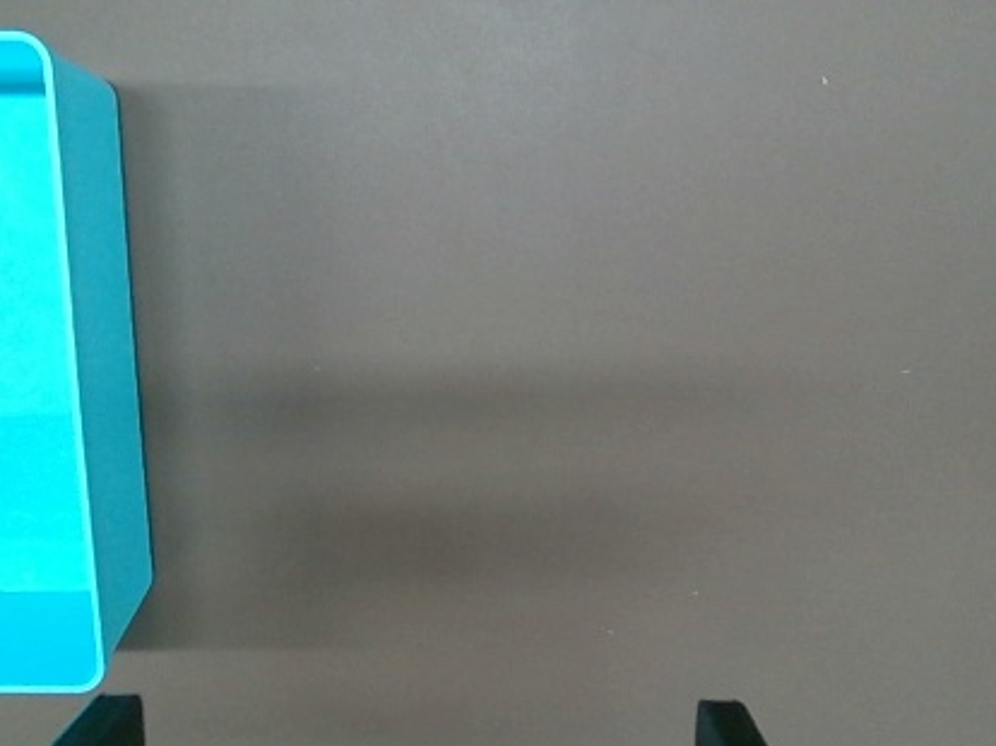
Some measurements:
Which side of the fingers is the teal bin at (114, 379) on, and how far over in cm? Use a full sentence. For the fingers to line up with the teal bin at (114, 379), the hand should shift 18.9 cm left.
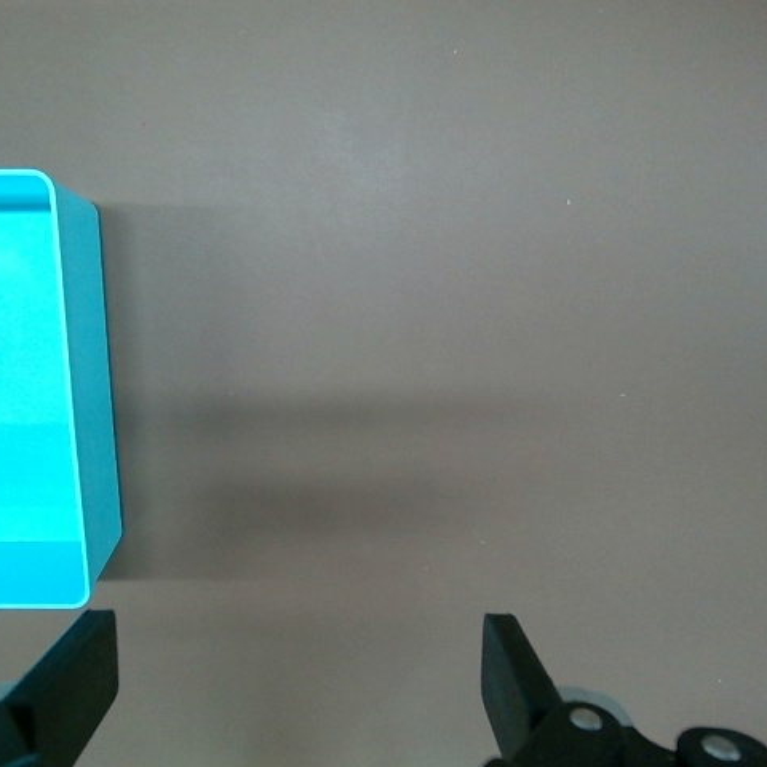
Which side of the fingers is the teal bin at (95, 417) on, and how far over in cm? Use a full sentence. For the fingers to line up with the teal bin at (95, 417), the hand should shift 18.8 cm left.
